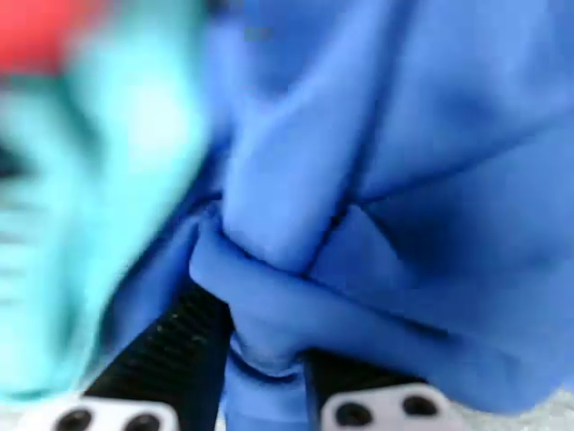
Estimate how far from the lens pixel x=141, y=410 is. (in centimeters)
About 7.3 centimeters

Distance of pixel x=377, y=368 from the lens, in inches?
About 3.5 inches

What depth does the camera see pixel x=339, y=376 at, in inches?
About 3.4 inches

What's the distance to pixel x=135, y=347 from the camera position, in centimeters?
About 9.1 centimeters

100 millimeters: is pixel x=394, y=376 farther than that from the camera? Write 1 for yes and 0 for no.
0

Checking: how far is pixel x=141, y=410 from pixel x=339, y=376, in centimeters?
About 3.8 centimeters

